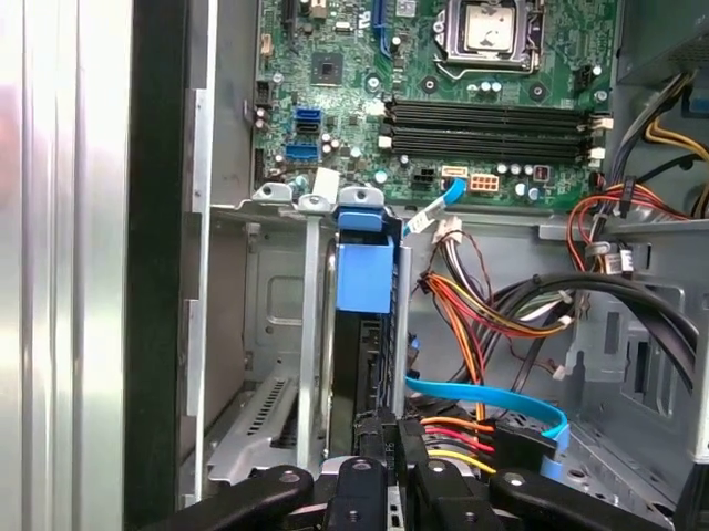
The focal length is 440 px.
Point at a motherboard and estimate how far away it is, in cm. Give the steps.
Pixel: (410, 96)
Endpoints: (254, 93), (609, 106)
Span in pixels = √((609 - 254)² + (106 - 93)²) = 355 px
Real span ≈ 24.4 cm
Depth = focal length × real span / span in pixels = 440 × 24.4 / 355 = 30.2 cm
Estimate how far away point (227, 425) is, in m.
0.25
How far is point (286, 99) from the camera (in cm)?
30.4
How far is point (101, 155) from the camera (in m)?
0.33
